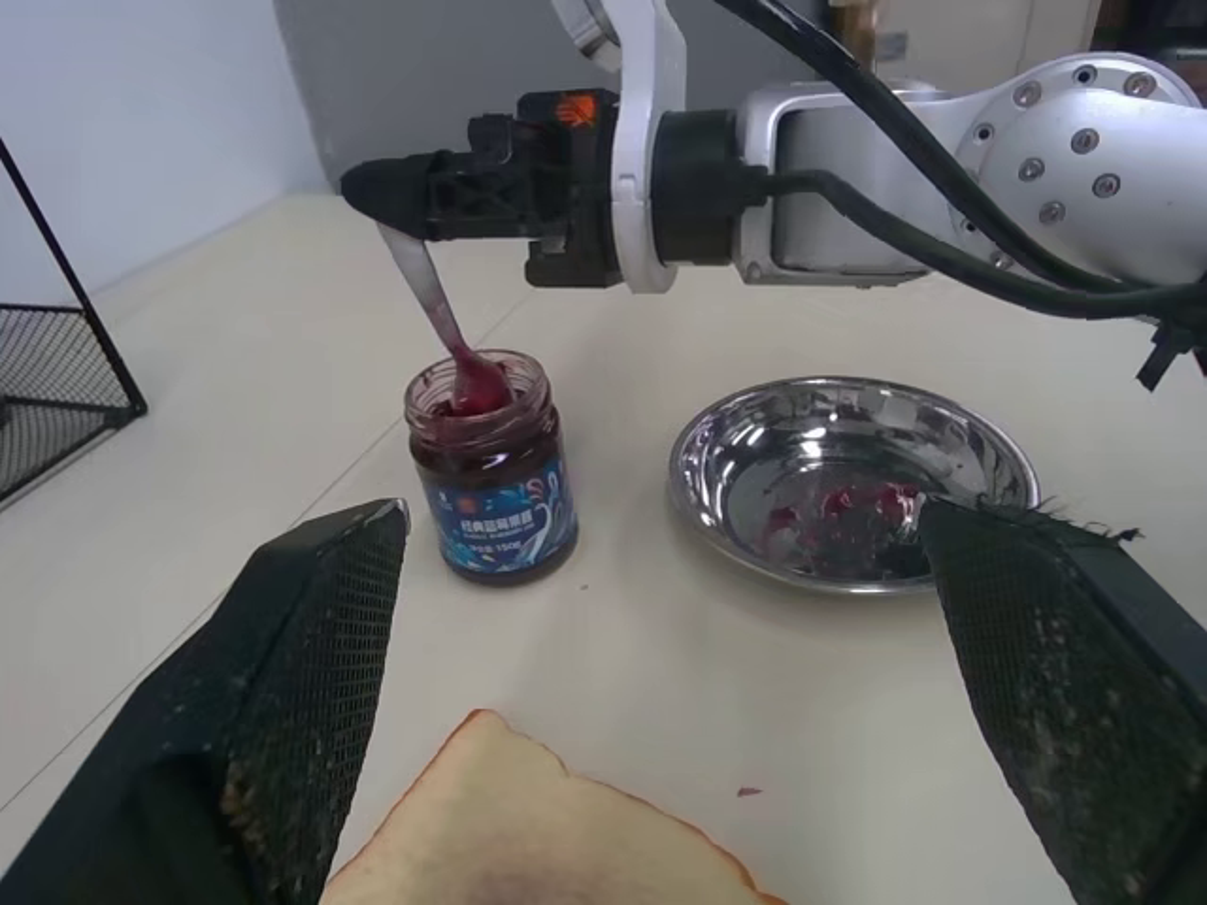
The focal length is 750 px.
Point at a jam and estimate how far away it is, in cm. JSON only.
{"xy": [493, 470], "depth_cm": 26.3}
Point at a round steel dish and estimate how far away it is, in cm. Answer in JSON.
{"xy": [802, 476], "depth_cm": 33.0}
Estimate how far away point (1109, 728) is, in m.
0.064
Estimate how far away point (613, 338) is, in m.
0.455
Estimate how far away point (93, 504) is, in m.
0.366
